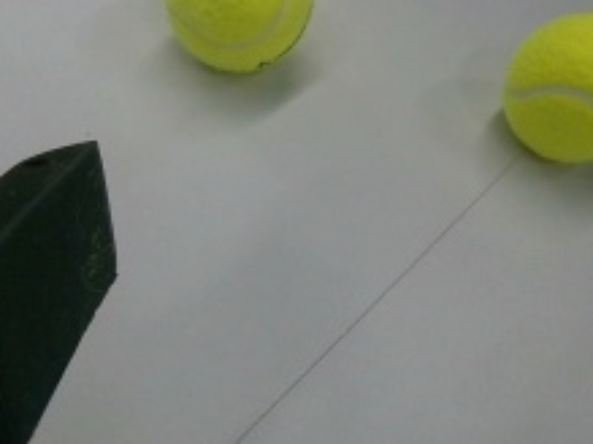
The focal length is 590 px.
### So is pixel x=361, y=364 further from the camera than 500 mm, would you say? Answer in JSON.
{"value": false}

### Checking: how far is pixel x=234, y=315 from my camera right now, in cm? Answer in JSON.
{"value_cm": 20.8}

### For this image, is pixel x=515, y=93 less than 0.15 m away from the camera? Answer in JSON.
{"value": false}

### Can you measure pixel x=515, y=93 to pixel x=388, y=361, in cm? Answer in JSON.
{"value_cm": 13.4}

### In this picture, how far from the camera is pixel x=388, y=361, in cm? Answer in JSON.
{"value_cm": 20.7}

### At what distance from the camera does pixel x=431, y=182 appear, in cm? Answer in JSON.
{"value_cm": 26.0}

